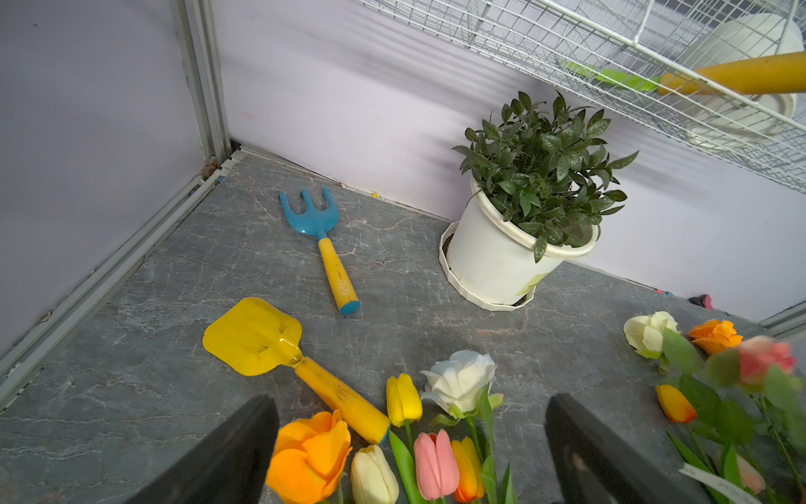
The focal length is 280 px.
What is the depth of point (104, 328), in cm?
26.4
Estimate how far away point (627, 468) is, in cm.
6.3
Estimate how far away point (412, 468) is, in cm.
24.5
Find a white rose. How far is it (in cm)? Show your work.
Pixel: (460, 376)
Edges: (434, 365), (481, 391)
Size in pixels = sqrt((481 - 434)^2 + (391 - 365)^2) = 54 px
Real size: about 4.9 cm
Depth = focal length * real size / size in pixels = 280 * 4.9 / 54 = 25.4 cm
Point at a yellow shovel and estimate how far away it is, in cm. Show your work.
Pixel: (253, 338)
Edges: (220, 317), (389, 419)
Size in pixels = sqrt((389 - 220)^2 + (419 - 317)^2) = 197 px
Real size: about 19.3 cm
Depth = focal length * real size / size in pixels = 280 * 19.3 / 197 = 27.4 cm
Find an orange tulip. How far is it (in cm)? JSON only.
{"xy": [676, 405], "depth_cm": 37.4}
